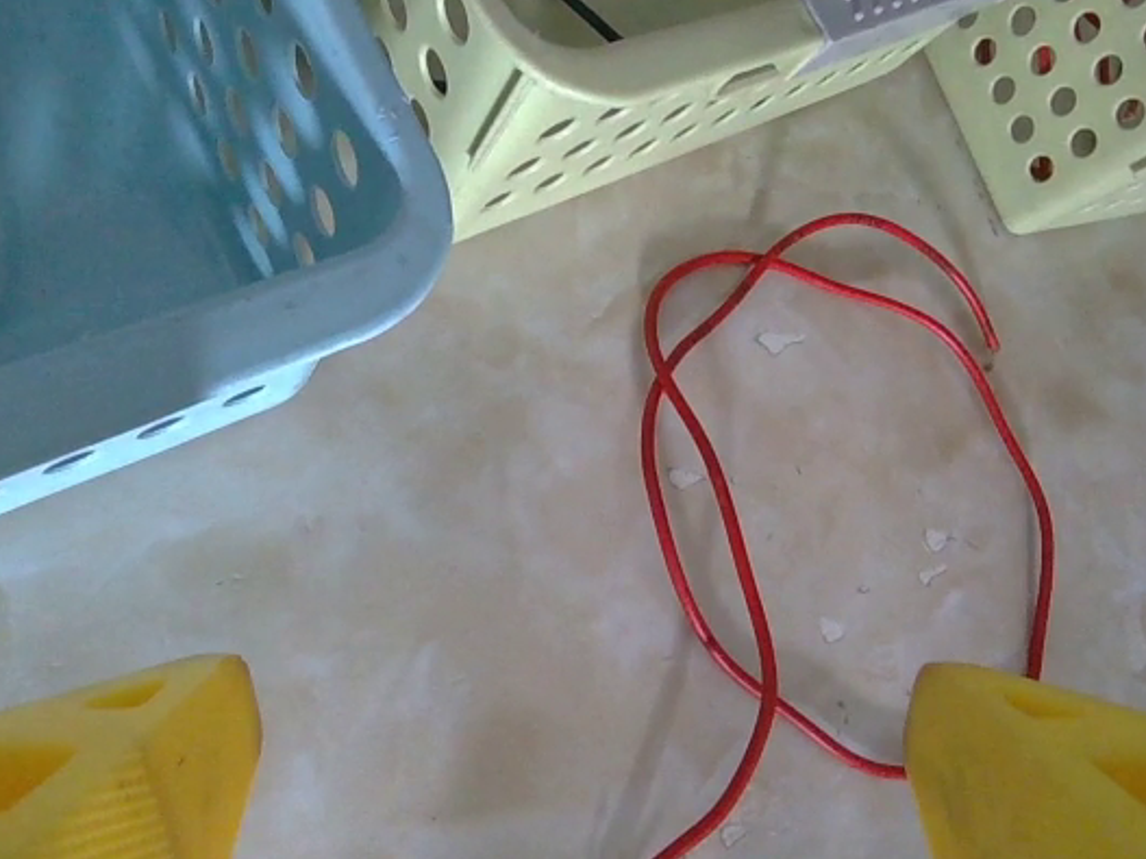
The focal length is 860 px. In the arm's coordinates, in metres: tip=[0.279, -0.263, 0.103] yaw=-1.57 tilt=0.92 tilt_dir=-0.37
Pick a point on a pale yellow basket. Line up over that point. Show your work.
Pale yellow basket: at (538, 111)
Where the gripper would land: (387, 715)
Error right in the image ≈ -0.001 m
Error up in the image ≈ 0.093 m
Image right, in the arm's axes = (cos(yaw), sin(yaw)) = (cos(-1.57), sin(-1.57)) = (0.001, -1.000)
Image up, in the arm's axes = (-sin(yaw), cos(yaw)) = (1.000, 0.001)
Move = error right × image right + error up × image up = -0.001 × (0.001, -1.000) + 0.093 × (1.000, 0.001) = (0.093, 0.001) m
Goal = tip + move = (0.279, -0.263) + (0.093, 0.001) = (0.372, -0.262) m
Length of the move = √(0.093² + 0.001²) = 0.093 m
Already lined up (within 0.02 m)? 0.093 ≥ 0.02, so no
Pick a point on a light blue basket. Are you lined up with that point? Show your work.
Light blue basket: at (209, 201)
Where the gripper would land: (387, 715)
Error right in the image ≈ -0.049 m
Error up in the image ≈ 0.101 m
Image right, in the arm's axes = (cos(yaw), sin(yaw)) = (cos(-1.57), sin(-1.57)) = (0.001, -1.000)
Image up, in the arm's axes = (-sin(yaw), cos(yaw)) = (1.000, 0.001)
Move = error right × image right + error up × image up = -0.049 × (0.001, -1.000) + 0.101 × (1.000, 0.001) = (0.101, 0.049) m
Goal = tip + move = (0.279, -0.263) + (0.101, 0.049) = (0.380, -0.214) m
Length of the move = √(0.101² + 0.049²) = 0.112 m
Lined up (within 0.02 m)? 0.112 ≥ 0.02, so no
